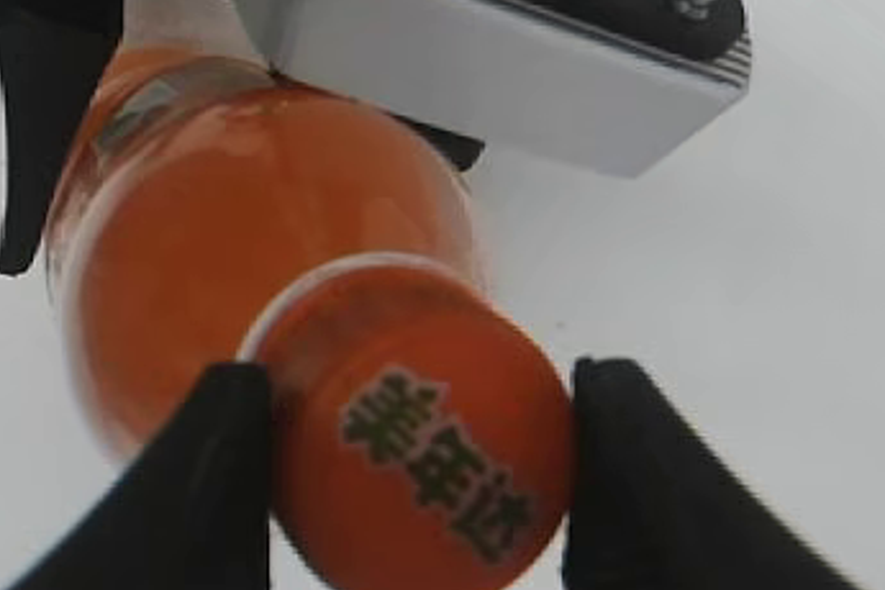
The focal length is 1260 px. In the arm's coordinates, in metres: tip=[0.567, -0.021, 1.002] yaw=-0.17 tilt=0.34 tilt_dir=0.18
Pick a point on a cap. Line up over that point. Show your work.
Cap: pixel (424, 470)
Spot straight below the gripper: (424, 457)
Offset right in the picture ~ -0.004 m
Offset up in the picture ~ 0.005 m
Picture right, in the arm's axes = (cos(yaw), sin(yaw)) = (cos(-0.17), sin(-0.17)) = (0.986, -0.169)
Picture up, in the arm's axes = (-sin(yaw), cos(yaw)) = (0.169, 0.986)
Move = offset right * picture right + offset up * picture up = -0.004 * (0.986, -0.169) + 0.005 * (0.169, 0.986) = (-0.003, 0.006) m
Target = tip + move = (0.567, -0.021) + (-0.003, 0.006) = (0.564, -0.015) m
Distance to move = sqrt((-0.003)**2 + 0.006**2) = 0.007 m
Lined up before moving (within 0.02 m)? 0.007 < 0.02, so yes
